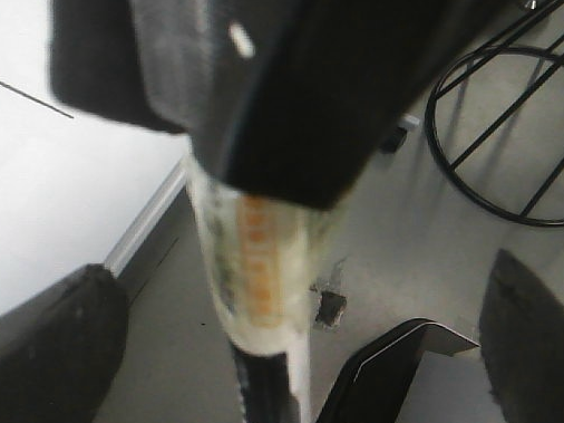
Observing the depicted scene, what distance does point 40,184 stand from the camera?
35.2 centimetres

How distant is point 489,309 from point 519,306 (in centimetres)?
1.0

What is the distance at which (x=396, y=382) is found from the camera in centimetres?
91.9

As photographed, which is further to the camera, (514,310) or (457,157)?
(457,157)

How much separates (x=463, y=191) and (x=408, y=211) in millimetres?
136

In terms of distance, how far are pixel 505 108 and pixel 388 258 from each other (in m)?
0.48

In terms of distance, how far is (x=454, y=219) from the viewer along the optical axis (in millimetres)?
1169

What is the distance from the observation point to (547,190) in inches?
47.25

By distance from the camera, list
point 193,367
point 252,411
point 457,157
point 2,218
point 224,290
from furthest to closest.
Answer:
point 457,157, point 193,367, point 2,218, point 252,411, point 224,290

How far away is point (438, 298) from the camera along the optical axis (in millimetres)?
1104

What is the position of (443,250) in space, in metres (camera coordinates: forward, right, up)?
(1.142, 0.338, -0.082)

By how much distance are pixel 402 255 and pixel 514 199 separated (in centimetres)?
29.2

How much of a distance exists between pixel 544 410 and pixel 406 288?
1.05 m

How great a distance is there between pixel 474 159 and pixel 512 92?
8.51 inches

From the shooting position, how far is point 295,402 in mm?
107

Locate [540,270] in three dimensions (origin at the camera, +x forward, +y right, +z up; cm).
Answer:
(113.7, 54.0, -12.3)

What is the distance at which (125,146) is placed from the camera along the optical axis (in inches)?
15.44

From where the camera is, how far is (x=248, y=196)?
0.07 metres

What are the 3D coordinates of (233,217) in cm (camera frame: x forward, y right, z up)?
(6.8, -0.6, -0.1)

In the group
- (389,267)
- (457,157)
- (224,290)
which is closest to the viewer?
(224,290)

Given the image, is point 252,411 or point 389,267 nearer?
point 252,411

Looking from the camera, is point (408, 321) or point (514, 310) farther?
point (408, 321)

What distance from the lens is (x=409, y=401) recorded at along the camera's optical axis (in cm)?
83.9
